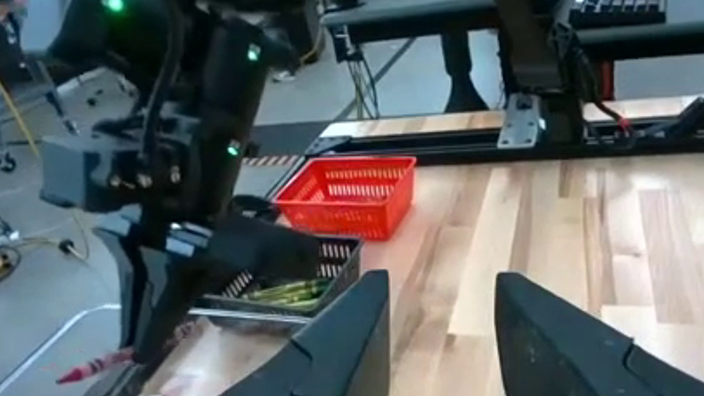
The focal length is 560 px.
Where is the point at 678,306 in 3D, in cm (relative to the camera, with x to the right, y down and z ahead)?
(27.7, 9.2, 45.4)

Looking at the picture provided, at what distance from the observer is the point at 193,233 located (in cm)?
32.9

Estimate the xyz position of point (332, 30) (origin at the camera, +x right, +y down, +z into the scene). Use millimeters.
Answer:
(-39, -342, 1153)

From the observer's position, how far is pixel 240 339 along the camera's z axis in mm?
561

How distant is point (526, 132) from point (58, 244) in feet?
8.885

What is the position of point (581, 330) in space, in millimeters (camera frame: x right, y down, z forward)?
(33, 19, 77)

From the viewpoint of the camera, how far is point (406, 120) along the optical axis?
0.943 m

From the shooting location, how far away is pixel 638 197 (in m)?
0.603

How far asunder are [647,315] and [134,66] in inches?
16.88

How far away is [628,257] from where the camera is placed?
1.718 feet

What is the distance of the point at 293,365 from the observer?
0.223 feet

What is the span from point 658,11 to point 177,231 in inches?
34.62

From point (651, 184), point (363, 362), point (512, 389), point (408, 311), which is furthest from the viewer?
point (651, 184)

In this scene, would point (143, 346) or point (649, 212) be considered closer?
point (143, 346)

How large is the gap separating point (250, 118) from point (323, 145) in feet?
1.775

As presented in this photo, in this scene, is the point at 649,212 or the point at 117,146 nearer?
the point at 117,146

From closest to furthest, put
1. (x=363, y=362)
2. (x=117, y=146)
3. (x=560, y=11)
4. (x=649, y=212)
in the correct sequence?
(x=363, y=362) → (x=117, y=146) → (x=649, y=212) → (x=560, y=11)

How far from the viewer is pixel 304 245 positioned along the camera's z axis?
1.037 ft

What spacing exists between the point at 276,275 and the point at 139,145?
0.099 m

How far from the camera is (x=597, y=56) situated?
93.0 cm

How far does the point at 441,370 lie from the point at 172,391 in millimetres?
245

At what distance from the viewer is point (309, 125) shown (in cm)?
338.6

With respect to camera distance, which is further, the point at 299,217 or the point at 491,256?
the point at 299,217
